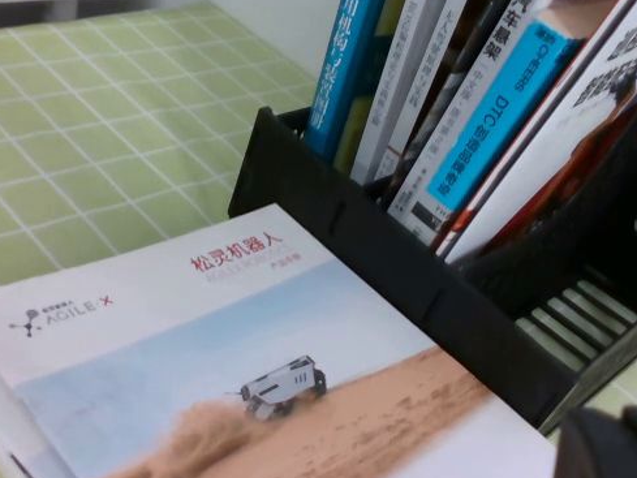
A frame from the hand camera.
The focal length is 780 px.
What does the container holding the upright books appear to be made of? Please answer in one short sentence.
It appears to be made of rigid plastic.
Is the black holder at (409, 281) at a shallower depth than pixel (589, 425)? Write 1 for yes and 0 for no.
0
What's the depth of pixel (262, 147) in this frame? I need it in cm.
around 48.5 cm
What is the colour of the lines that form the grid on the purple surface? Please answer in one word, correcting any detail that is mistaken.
Green (surface)
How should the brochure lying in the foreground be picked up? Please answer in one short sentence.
Slide it clear of the surface by an edge and support it from beneath so that its pages do not bend.
